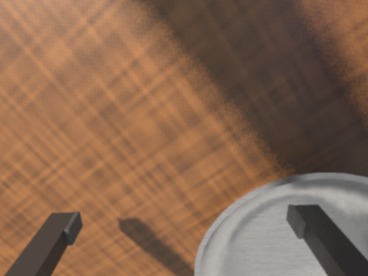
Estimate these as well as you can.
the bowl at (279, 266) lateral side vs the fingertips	right
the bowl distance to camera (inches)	7.5
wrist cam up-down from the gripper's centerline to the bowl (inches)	down by 2.3
